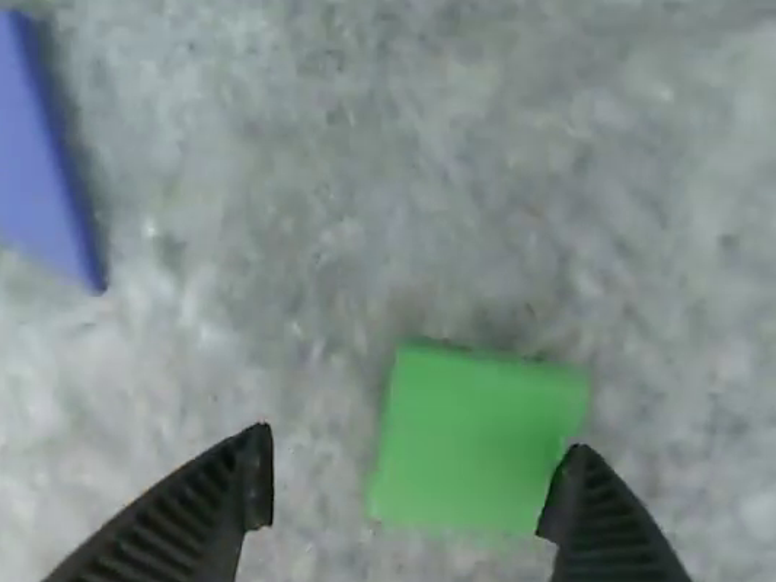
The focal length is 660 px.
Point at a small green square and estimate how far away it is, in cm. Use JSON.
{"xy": [478, 427], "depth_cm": 12.3}
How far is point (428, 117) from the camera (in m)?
0.12
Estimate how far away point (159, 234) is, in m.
0.13
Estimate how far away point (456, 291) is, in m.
0.13
